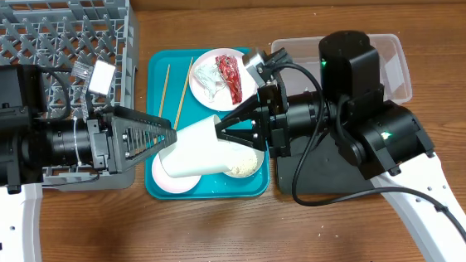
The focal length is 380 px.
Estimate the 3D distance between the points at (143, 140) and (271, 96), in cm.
19.3
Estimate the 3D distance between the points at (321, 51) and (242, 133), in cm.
15.6
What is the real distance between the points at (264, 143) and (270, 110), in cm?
4.5
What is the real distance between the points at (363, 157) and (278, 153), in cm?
10.6
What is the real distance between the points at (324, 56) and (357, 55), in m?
0.037
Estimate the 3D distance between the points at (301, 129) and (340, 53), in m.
0.112
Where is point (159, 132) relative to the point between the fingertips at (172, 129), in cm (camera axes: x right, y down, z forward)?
-0.9, 0.4, -5.7
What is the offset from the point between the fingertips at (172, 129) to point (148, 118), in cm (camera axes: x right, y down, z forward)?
-3.7, -1.8, 4.0
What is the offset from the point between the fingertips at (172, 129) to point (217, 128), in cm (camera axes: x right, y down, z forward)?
6.1, -0.3, 2.0
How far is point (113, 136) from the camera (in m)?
0.421
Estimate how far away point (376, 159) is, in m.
0.420
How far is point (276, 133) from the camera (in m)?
0.509
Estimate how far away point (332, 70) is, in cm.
44.4
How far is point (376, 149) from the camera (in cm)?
42.1
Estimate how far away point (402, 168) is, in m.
0.416
